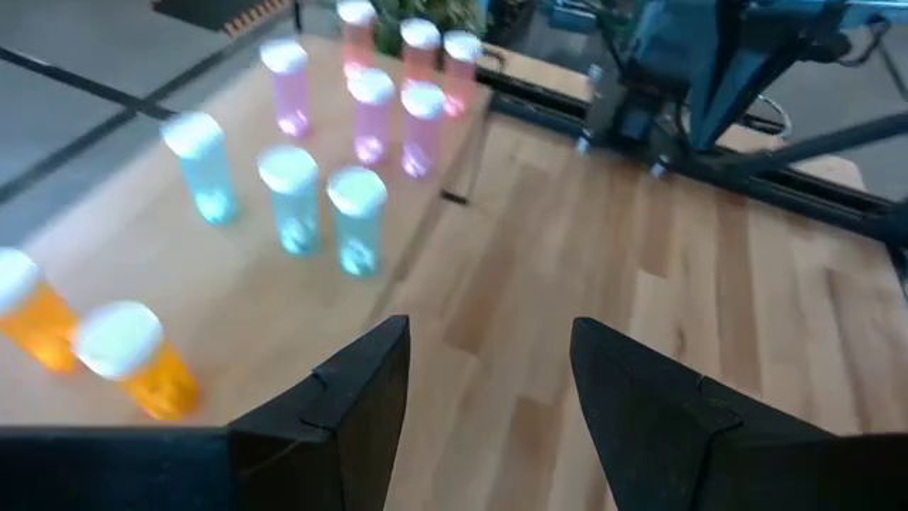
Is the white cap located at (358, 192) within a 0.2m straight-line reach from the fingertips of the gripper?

yes

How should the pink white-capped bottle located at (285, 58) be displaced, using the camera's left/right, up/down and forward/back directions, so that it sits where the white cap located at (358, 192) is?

0.064m right, then 0.099m down, then 0.069m back

